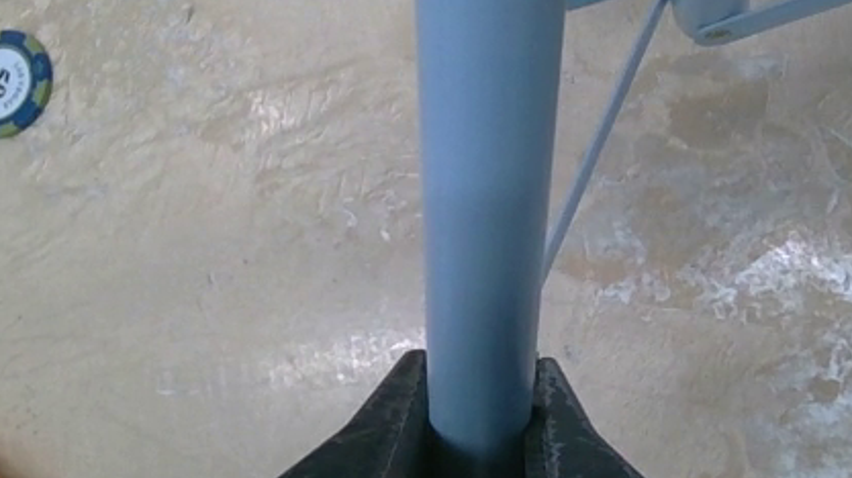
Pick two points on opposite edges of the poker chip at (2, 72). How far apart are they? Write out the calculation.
Physical span: about 3.9 cm
Opposite edges: (2, 31), (2, 137)
Span in the image = 137 - 31 = 106 px
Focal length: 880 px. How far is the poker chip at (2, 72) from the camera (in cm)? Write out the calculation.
Distance = focal length * physical span / span in the image = 880 * 3.9 / 106 = 32.4 cm
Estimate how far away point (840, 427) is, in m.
0.240
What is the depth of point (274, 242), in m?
0.283
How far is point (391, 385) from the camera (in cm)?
12.2
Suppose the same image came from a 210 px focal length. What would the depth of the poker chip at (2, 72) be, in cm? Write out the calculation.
Distance = focal length * physical span / span in the image = 210 * 3.9 / 106 = 7.7 cm
